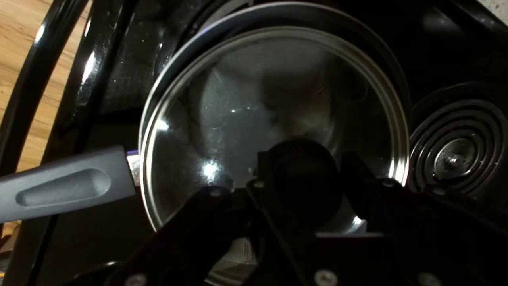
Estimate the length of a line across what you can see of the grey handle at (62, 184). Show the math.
Actual size ≈ 3.5 cm
Opposite edges: (57, 161), (68, 211)
Size in the image = √((68 − 57)² + (211 − 161)²) = 51 px
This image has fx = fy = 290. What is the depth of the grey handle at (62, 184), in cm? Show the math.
Distance from the camera = focal length × actual size / size in the image = 290 × 3.5 / 51 = 19.9 cm
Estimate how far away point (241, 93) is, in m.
0.190
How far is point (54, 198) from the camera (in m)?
0.190
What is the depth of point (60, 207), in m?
0.193
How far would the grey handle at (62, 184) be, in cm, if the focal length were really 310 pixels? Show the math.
Distance from the camera = focal length × actual size / size in the image = 310 × 3.5 / 51 = 21.3 cm
